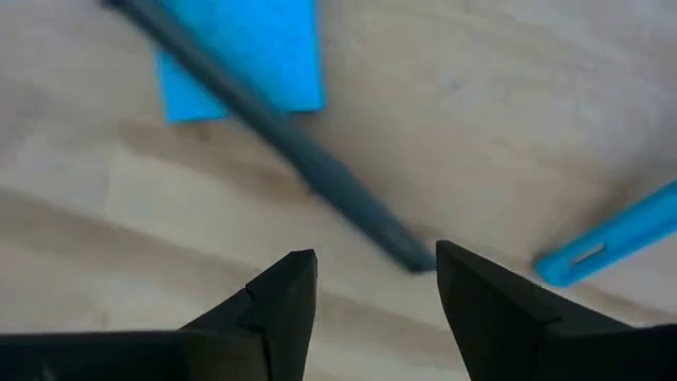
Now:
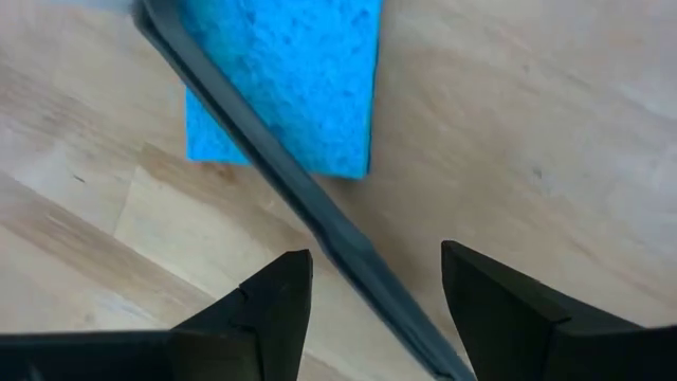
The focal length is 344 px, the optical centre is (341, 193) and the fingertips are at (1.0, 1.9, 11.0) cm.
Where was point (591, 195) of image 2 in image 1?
[497, 96]
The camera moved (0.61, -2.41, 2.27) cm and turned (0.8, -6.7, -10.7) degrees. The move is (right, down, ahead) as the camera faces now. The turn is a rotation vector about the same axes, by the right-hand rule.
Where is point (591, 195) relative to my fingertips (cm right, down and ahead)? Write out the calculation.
In image 1: (497, 96)
Lens distortion: small
With the camera's turn undone = (497, 96) rotated by (-0.8, 6.7, 10.7) degrees = (564, 131)
Shift in y = 131 - 195 = -64 px
Pixels from centre = 131 - 193 = -62 px
Depth = (focal length × move down - pixels from centre × move ahead) / shift = (344 × (-2.41) - (-62) × 2.27) / (-64) = (-829.04 - (-140.74)) / (-64) = -688.3 / (-64) = 10.8 cm
Right of the camera ≈ 8.0 cm
Down from the camera ≈ 0.0 cm
Offset = (right, down, depth) - fingertips = (8.0, 0.0, 10.8) - (1.0, 1.9, 11.0) = (7.0, -1.9, -0.2) cm
Between the fingers? no
